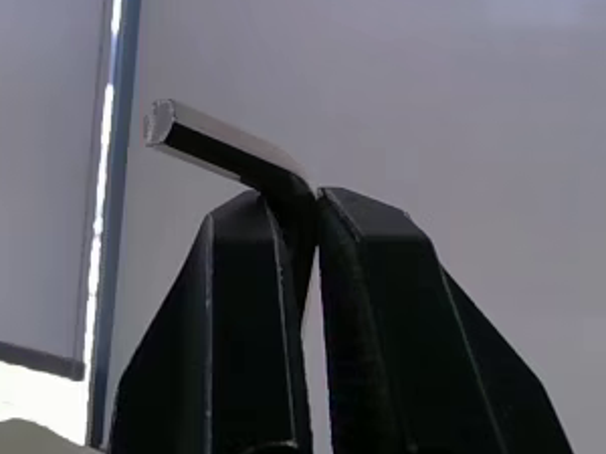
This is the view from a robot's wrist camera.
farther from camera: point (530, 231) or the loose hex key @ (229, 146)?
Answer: point (530, 231)
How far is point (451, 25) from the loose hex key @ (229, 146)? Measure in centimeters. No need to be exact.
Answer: about 64 cm
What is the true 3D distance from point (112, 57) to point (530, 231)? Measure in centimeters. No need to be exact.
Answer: about 46 cm
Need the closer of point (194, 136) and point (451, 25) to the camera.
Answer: point (194, 136)
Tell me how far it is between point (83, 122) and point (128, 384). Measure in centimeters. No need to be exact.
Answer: about 84 cm
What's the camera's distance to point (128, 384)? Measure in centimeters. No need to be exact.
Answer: about 7 cm
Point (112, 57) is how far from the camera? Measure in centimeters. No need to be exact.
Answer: about 84 cm
